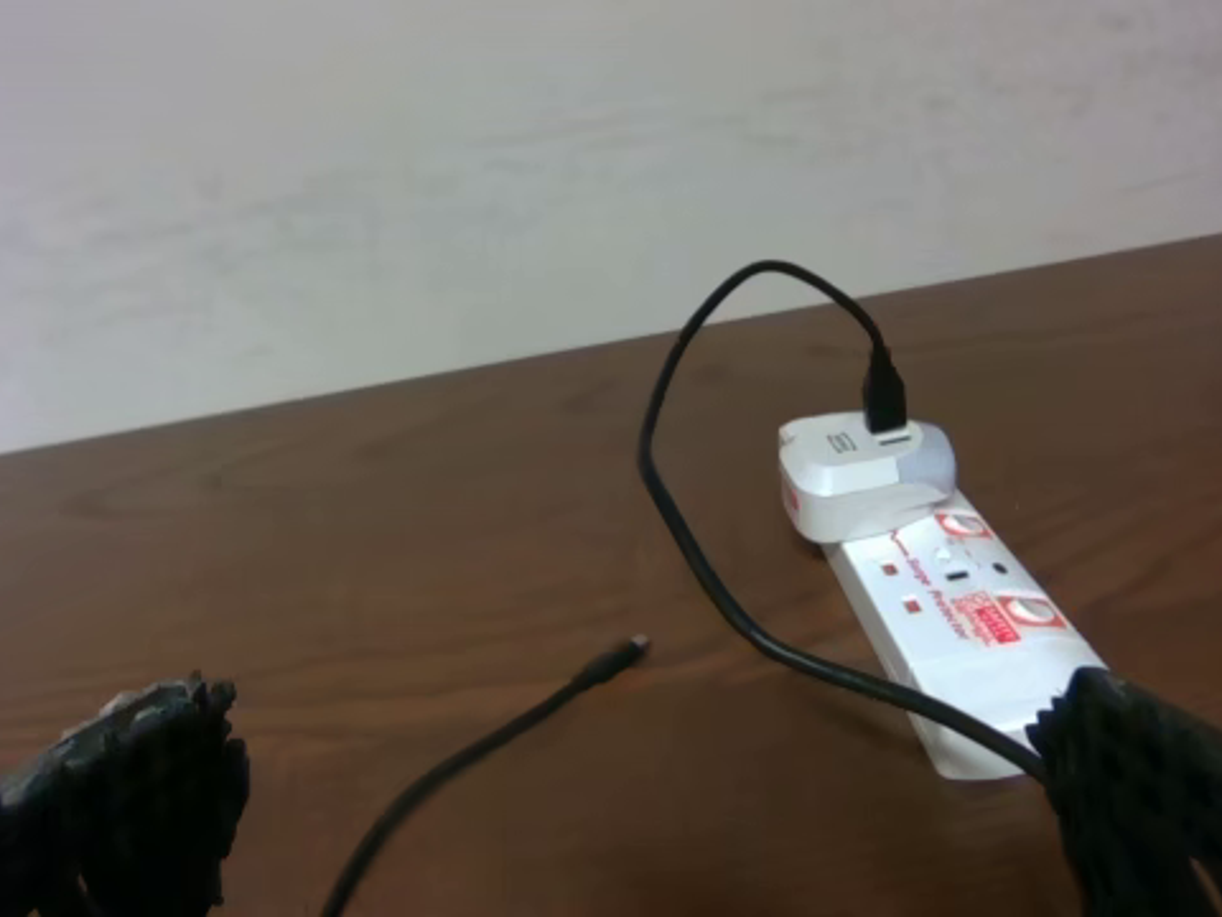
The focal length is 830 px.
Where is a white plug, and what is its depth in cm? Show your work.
Location: (864, 482)
Edges: (782, 486), (953, 461)
Size in the image = √((953 - 782)² + (486 - 461)²) = 173 px
Actual size ≈ 7.0 cm
Depth = focal length × actual size / size in the image = 830 × 7.0 / 173 = 33.6 cm
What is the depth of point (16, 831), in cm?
6.6
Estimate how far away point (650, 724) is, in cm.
30.9
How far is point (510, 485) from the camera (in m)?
0.47
